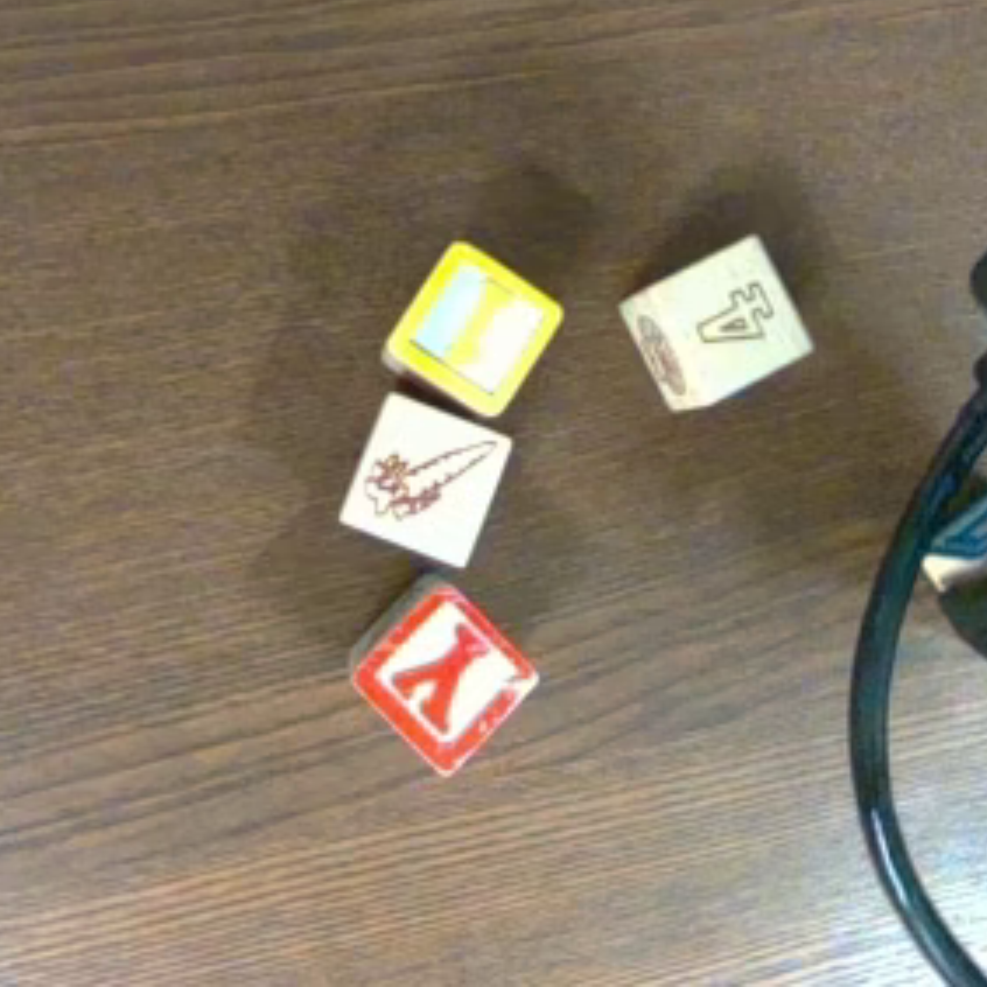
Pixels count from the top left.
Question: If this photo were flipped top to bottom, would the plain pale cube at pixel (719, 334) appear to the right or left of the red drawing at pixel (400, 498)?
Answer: right

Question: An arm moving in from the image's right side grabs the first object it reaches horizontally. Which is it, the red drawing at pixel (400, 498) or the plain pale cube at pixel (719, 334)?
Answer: the plain pale cube

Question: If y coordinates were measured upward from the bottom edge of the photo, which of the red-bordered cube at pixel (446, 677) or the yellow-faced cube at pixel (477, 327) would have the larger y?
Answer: the yellow-faced cube

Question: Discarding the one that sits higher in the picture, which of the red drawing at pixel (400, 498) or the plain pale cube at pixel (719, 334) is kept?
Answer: the red drawing

